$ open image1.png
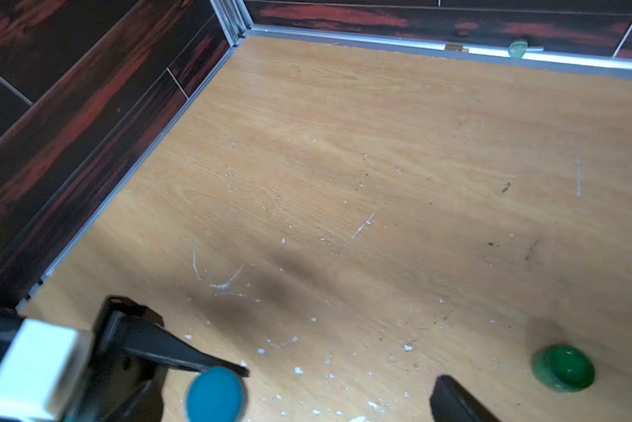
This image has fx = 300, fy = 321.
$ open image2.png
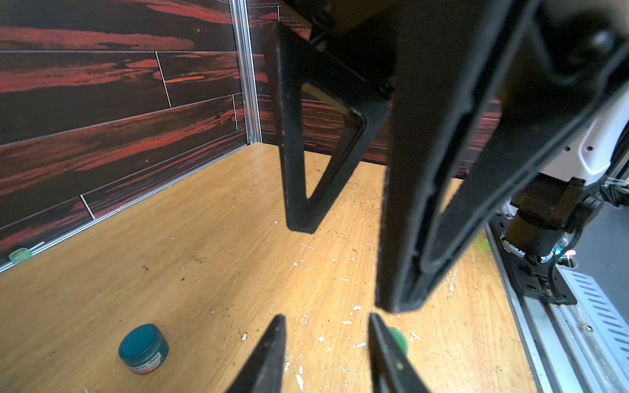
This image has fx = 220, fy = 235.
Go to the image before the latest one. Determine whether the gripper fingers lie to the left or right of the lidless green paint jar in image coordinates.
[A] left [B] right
[A]
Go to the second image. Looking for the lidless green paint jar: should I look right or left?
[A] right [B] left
[B]
